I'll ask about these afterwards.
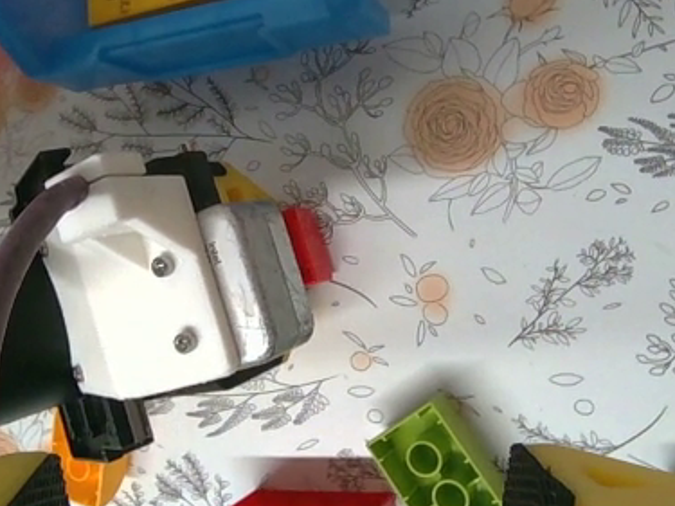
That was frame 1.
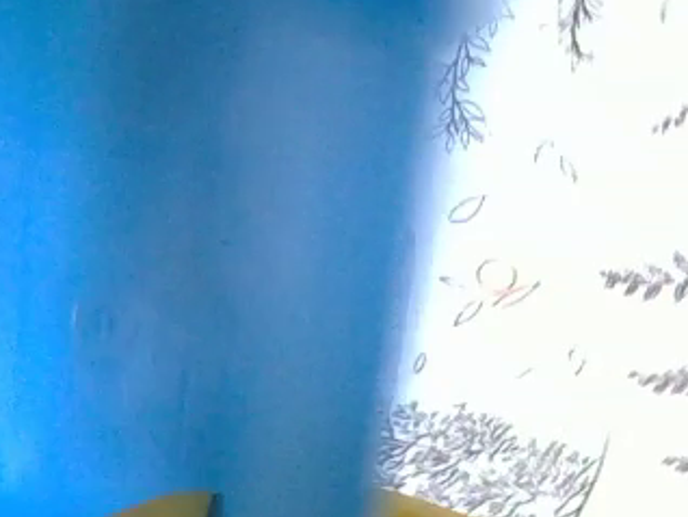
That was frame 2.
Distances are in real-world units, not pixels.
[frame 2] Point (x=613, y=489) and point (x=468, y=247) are 5.5cm apart.
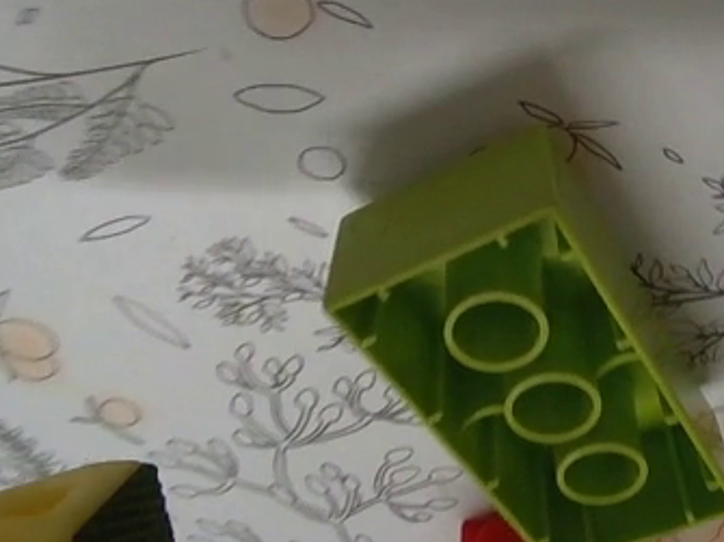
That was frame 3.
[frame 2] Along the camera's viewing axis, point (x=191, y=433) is 18.1cm out.
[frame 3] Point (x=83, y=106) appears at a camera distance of 11.7cm.
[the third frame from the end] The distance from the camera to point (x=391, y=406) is 29.1cm.
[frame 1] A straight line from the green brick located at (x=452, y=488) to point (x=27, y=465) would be 20.8cm long.
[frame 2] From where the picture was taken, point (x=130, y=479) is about 18.8cm away.
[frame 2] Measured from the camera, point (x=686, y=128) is 14.9cm away.
